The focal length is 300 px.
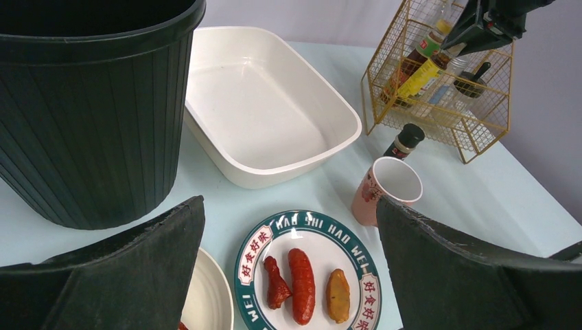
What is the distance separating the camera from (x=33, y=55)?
16.9 centimetres

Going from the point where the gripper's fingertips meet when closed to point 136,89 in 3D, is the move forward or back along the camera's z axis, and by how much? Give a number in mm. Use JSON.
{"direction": "forward", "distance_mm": 80}

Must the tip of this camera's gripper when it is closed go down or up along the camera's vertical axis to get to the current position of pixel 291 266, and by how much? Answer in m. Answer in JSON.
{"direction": "down", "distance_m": 0.113}

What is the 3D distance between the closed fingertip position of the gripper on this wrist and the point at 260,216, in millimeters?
307

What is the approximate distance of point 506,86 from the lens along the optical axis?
640 millimetres

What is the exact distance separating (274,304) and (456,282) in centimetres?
31.4

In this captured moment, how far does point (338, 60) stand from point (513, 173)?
52.9 cm

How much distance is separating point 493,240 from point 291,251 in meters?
0.41

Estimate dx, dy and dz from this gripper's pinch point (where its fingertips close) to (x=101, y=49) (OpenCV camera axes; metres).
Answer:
(-0.118, -0.091, 0.033)

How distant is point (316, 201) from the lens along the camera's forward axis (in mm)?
494

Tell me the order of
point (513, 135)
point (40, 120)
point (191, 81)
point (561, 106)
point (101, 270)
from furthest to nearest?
point (513, 135)
point (561, 106)
point (191, 81)
point (40, 120)
point (101, 270)

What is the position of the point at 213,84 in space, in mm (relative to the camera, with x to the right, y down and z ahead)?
(-163, -165, 599)

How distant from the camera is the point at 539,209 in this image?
0.66 metres

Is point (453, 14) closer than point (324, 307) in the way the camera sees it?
No

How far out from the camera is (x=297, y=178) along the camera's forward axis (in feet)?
1.68

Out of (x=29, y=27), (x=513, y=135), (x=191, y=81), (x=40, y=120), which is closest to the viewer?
(x=40, y=120)

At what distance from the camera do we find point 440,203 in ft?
1.90

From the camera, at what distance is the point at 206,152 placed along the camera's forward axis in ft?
1.61

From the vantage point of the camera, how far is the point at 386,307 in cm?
41.3

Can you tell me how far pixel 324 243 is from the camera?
1.438 feet

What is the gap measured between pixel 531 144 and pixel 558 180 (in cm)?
10.6

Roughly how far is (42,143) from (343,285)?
0.36 meters

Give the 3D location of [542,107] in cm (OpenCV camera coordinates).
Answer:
(63.2, -14.6, 74.0)

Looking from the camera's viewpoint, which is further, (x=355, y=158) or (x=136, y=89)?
(x=355, y=158)

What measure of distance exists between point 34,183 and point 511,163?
927mm

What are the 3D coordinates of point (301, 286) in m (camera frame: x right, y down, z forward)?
(0.010, 0.150, 0.366)

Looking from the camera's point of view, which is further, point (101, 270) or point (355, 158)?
point (355, 158)
